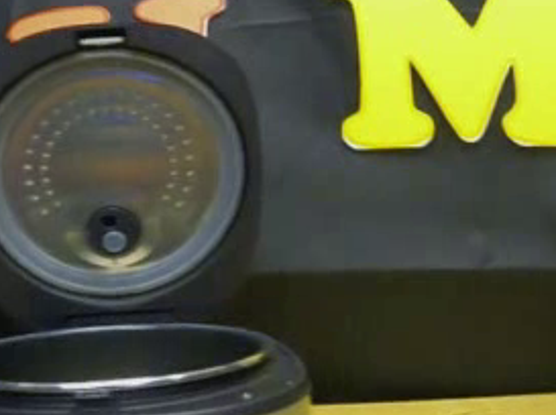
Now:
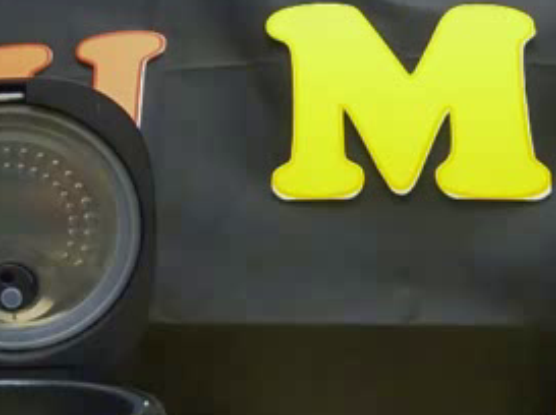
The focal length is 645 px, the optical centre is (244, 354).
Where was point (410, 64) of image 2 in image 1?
[471, 17]
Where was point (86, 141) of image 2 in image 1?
[187, 82]
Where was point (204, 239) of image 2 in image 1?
[280, 188]
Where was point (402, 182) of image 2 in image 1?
[471, 130]
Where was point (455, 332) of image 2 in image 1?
[530, 278]
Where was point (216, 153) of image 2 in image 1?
[285, 106]
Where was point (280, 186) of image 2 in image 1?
[350, 135]
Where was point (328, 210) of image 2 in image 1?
[400, 159]
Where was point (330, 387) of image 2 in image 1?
[411, 335]
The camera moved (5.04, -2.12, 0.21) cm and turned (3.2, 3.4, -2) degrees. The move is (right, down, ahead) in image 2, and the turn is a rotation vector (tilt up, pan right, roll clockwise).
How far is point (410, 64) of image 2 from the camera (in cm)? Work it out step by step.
Same point in image 1: (471, 17)
Lens distortion: too large to triangulate
Estimated depth ≈ 65.8 cm
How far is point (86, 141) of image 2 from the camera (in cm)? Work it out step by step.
Same point in image 1: (187, 82)
Lens distortion: too large to triangulate
Estimated depth ≈ 40.5 cm
